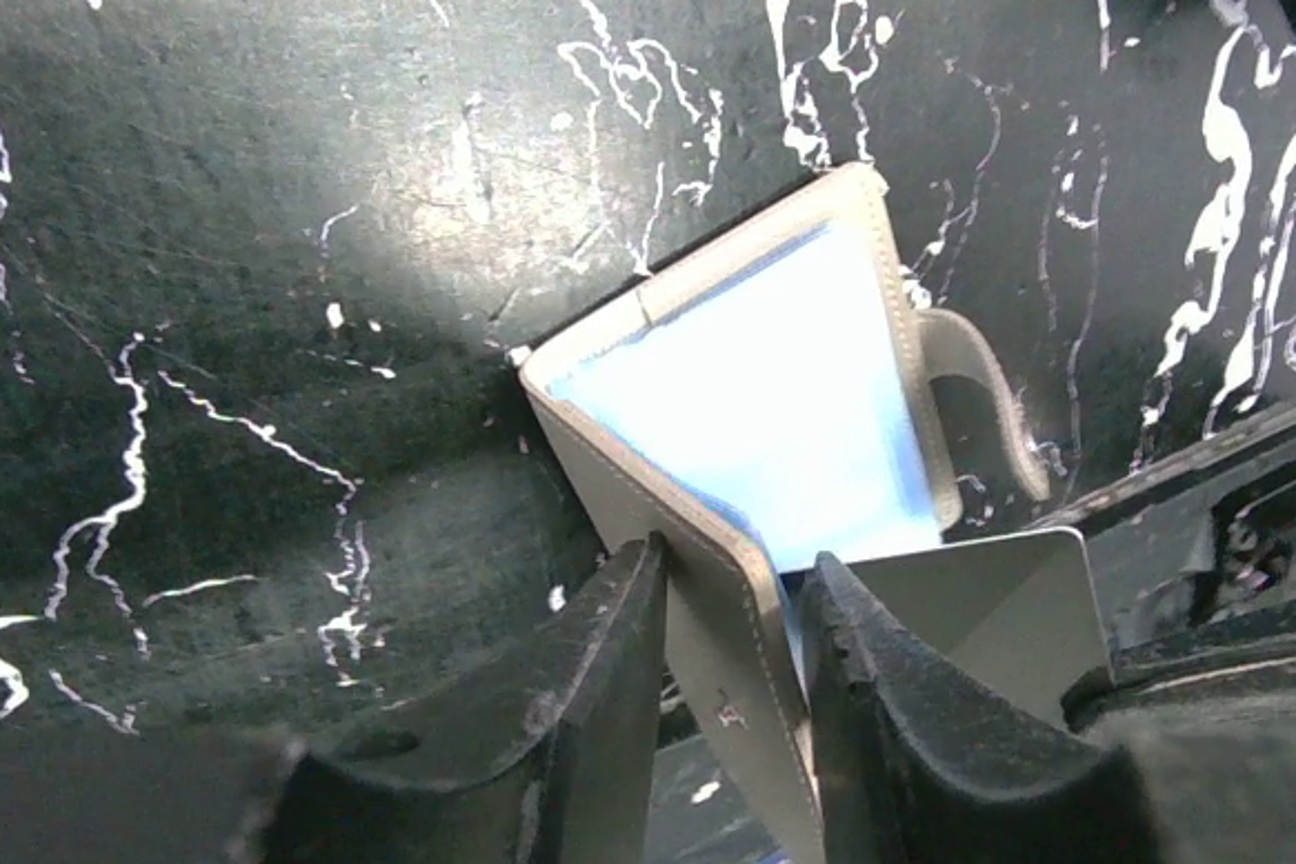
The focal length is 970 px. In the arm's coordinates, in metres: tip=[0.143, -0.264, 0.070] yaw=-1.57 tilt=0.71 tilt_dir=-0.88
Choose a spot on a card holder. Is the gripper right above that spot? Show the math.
Card holder: at (730, 394)
Where the gripper would land: (574, 435)
Offset right in the picture ~ 0.036 m
Offset up in the picture ~ 0.001 m
Picture right, in the arm's axes = (cos(yaw), sin(yaw)) = (cos(-1.57), sin(-1.57)) = (0.001, -1.000)
Picture up, in the arm's axes = (-sin(yaw), cos(yaw)) = (1.000, 0.001)
Move = offset right * picture right + offset up * picture up = 0.036 * (0.001, -1.000) + 0.001 * (1.000, 0.001) = (0.001, -0.036) m
Target = tip + move = (0.143, -0.264) + (0.001, -0.036) = (0.144, -0.300) m
Distance to move = sqrt(0.001**2 + (-0.036)**2) = 0.036 m
Lined up (within 0.02 m)? 0.036 >= 0.02, so no
